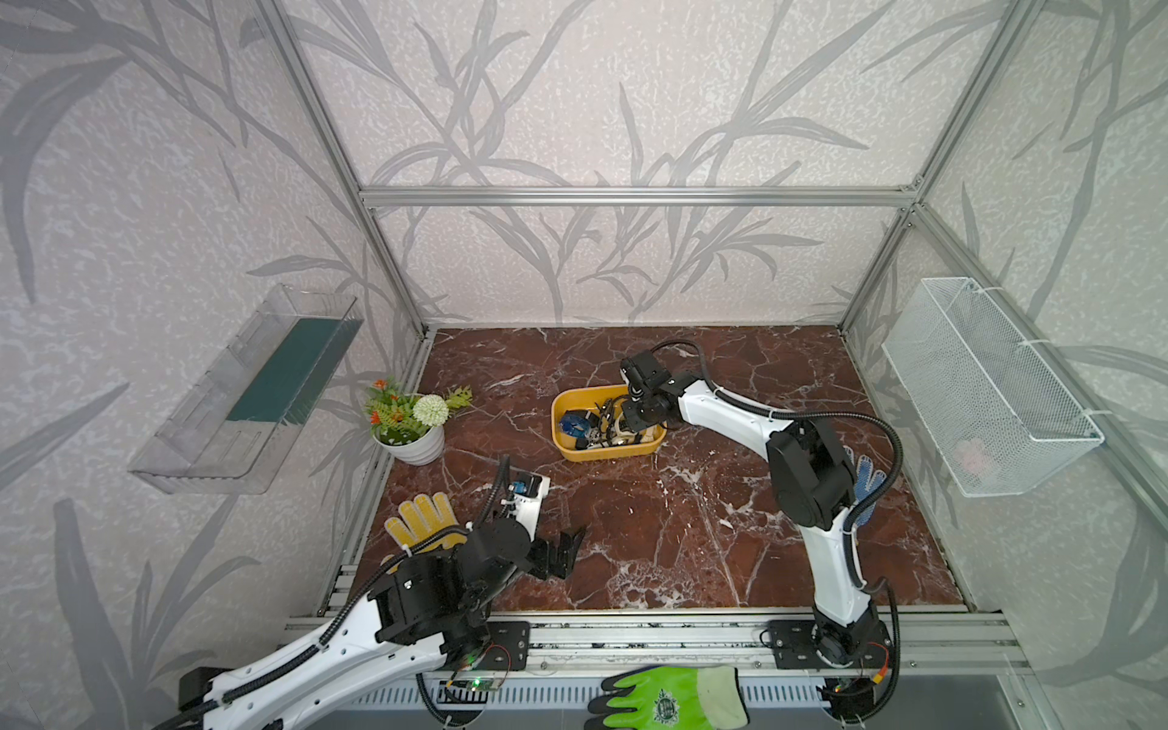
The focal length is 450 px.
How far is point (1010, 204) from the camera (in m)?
0.767
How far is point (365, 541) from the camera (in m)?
0.869
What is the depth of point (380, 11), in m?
0.732
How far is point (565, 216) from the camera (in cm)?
102.2
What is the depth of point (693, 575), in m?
0.824
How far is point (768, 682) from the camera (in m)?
0.721
